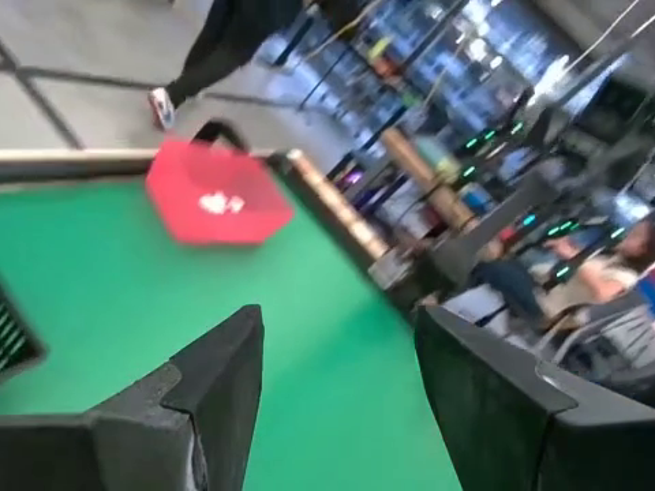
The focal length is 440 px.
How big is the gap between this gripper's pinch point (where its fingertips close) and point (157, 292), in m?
0.377

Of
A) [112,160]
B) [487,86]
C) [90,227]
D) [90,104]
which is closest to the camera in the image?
[90,227]

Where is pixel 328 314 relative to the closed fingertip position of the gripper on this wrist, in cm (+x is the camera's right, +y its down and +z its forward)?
(-0.3, 8.0, 53.1)

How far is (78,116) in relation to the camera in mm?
1616

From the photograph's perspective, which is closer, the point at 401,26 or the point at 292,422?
the point at 292,422

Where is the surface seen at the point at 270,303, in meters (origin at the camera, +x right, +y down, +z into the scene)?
(-0.073, 0.074, 0.563)

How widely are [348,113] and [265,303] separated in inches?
125.90

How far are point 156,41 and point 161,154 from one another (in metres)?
2.416

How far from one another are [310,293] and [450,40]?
10.165 ft

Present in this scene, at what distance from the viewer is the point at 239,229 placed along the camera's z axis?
21.88 inches

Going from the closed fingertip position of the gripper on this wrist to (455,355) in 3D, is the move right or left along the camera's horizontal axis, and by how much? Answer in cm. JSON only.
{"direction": "right", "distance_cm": 2.1}

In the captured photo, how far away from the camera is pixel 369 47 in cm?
334.4

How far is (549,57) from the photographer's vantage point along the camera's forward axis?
297.8 cm

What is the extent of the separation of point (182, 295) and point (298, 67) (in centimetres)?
360.4

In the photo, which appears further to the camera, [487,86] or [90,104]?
[487,86]

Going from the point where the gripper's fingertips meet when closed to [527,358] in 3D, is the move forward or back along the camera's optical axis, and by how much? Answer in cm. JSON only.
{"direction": "back", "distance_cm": 3.2}

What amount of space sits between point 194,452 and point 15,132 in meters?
1.661

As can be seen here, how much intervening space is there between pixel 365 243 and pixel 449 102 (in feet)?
8.926

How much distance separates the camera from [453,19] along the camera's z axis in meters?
3.160

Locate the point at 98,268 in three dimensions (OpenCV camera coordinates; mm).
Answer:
(-219, 22, 409)

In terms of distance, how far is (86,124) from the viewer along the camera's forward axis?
5.287 feet

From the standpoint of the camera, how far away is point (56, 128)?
1.488 meters

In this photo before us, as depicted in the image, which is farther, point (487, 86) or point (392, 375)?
point (487, 86)

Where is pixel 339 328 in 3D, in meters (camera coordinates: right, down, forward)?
(0.015, 0.118, 0.637)

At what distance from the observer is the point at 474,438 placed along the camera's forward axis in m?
0.079

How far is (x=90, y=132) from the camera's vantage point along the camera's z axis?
159.9 cm

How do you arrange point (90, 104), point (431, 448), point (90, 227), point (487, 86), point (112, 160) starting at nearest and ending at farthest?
point (90, 227)
point (112, 160)
point (431, 448)
point (90, 104)
point (487, 86)
